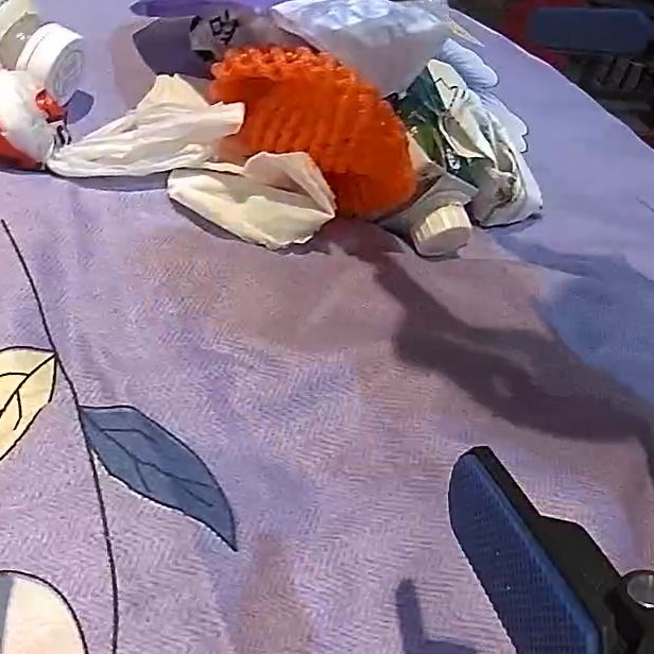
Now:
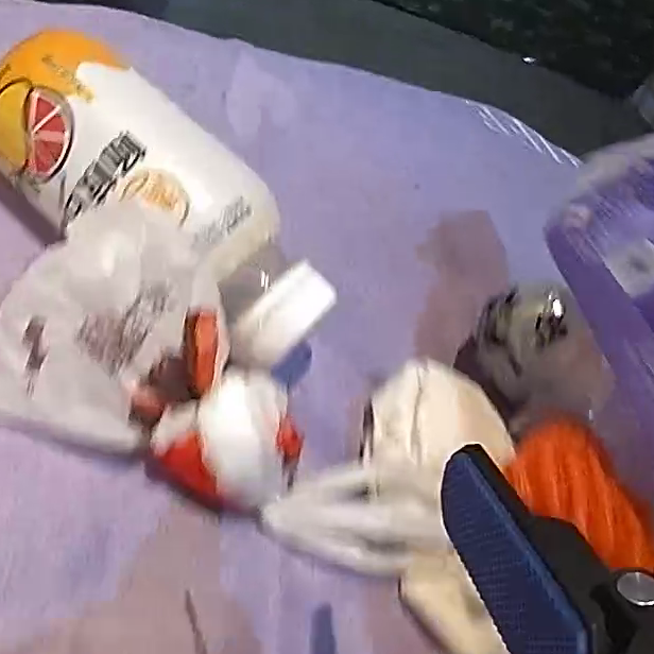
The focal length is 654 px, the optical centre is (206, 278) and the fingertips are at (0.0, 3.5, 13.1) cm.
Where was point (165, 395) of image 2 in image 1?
out of view
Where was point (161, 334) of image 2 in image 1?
out of view
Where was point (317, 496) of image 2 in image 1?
[87, 142]
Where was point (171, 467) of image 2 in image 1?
out of view
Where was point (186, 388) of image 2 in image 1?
out of view
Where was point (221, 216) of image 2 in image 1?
out of view
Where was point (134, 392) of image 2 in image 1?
out of view
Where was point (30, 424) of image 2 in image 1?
out of view
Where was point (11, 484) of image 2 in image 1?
out of view
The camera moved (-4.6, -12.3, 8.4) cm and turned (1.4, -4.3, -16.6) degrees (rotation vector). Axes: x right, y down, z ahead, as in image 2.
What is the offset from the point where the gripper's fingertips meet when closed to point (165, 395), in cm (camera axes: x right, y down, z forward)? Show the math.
Same point in image 1: out of view, so can't triangulate
Depth ≈ 17.4 cm
Right of the camera = (x - centre x) * depth / focal length = (165 - 206) * 17.4 / 654 = -1.1 cm
Down from the camera = (y - centre y) * depth / focal length = (395 - 278) * 17.4 / 654 = 3.1 cm
From the fingertips = (right, down, depth) - fingertips = (-1.1, 3.1, 17.4) - (0.0, 3.5, 13.1) = (-1.1, -0.4, 4.3) cm
Would the fingertips close on that exact spot? no
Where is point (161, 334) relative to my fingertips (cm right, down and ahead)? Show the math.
Same point in image 1: out of view, so can't triangulate
Depth ≈ 17.6 cm
Right of the camera = (x - centre x) * depth / focal length = (161 - 206) * 17.6 / 654 = -1.2 cm
Down from the camera = (y - centre y) * depth / focal length = (334 - 278) * 17.6 / 654 = 1.5 cm
From the fingertips = (right, down, depth) - fingertips = (-1.2, 1.5, 17.6) - (0.0, 3.5, 13.1) = (-1.2, -2.0, 4.5) cm
Would the fingertips close on that exact spot? no
